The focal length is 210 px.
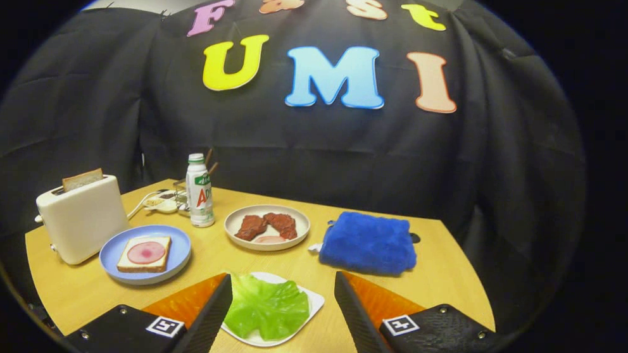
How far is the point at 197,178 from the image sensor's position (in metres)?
0.411

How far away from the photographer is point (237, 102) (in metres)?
0.663

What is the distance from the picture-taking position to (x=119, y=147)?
2.048 feet

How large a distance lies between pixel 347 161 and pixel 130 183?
98.2 centimetres

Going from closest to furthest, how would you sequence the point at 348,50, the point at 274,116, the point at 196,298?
the point at 196,298 < the point at 348,50 < the point at 274,116

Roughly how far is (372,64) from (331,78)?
13.6 cm

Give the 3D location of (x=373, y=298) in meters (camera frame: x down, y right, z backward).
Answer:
(0.074, 0.035, -0.092)

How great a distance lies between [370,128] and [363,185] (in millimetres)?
210

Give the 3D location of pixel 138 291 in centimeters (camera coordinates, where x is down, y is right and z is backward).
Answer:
(20.4, -26.9, -18.4)

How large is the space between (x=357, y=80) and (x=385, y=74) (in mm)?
86

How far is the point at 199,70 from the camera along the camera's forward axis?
0.632 m

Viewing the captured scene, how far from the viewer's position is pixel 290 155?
0.694m

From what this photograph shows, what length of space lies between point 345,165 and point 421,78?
0.406 meters

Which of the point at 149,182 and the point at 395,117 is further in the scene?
the point at 149,182

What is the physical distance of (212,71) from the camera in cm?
62.5

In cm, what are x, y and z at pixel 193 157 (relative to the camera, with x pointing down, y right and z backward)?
(-5.4, -26.9, -41.1)

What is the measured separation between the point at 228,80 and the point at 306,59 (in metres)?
0.293

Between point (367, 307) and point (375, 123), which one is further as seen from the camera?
point (375, 123)

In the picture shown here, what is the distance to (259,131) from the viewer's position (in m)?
0.688

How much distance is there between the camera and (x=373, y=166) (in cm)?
63.4

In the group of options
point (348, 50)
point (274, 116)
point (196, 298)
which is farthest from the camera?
point (274, 116)

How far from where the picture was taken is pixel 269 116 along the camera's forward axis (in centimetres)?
66.2

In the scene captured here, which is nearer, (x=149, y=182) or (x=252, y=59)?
(x=252, y=59)
